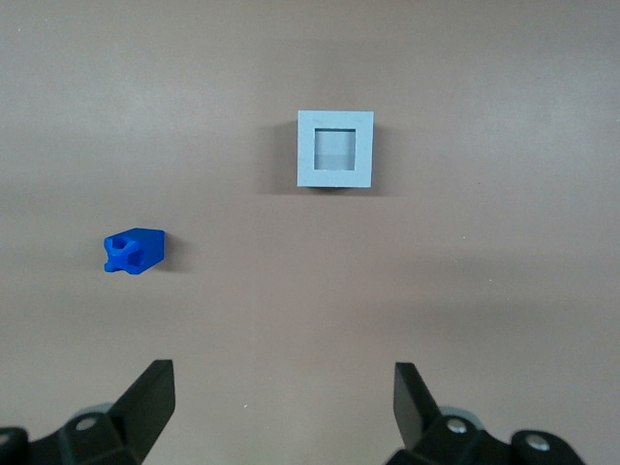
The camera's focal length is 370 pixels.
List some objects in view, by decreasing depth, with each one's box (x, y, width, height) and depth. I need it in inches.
- blue plastic block: [104, 228, 61, 47], 18.7 in
- blue plastic block: [297, 110, 77, 78], 18.3 in

